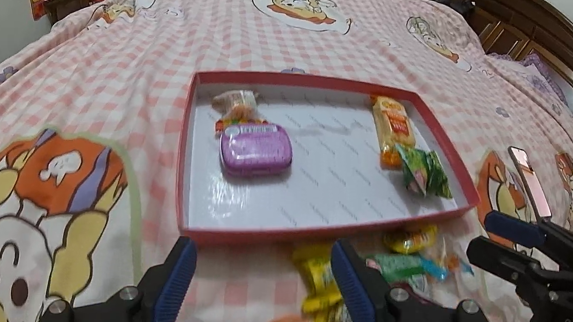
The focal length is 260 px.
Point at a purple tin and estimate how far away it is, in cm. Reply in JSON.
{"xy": [252, 150], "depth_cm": 20.9}
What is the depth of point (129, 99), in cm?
24.4
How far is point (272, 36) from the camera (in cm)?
45.4
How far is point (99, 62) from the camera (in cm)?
32.4
